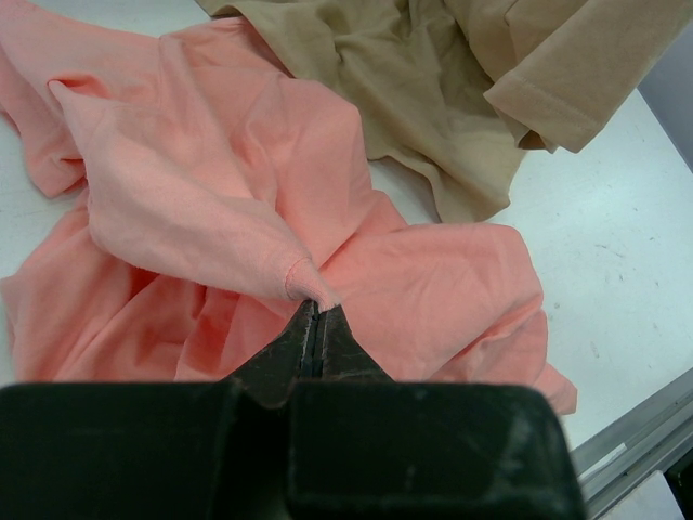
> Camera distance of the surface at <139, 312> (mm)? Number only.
241
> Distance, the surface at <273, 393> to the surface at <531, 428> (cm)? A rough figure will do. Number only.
5
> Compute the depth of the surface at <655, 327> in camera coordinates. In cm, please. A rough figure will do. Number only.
42
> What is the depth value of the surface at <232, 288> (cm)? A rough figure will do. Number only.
17
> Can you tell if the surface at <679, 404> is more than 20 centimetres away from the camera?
Yep.
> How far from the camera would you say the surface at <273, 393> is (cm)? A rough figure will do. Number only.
7
